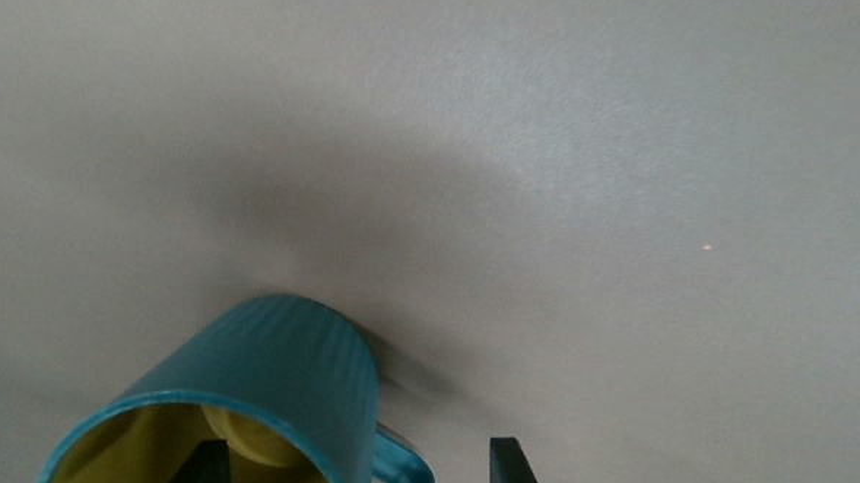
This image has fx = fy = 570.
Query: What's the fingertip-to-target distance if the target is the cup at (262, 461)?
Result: ~7.3 cm
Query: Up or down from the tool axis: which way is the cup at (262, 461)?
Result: down
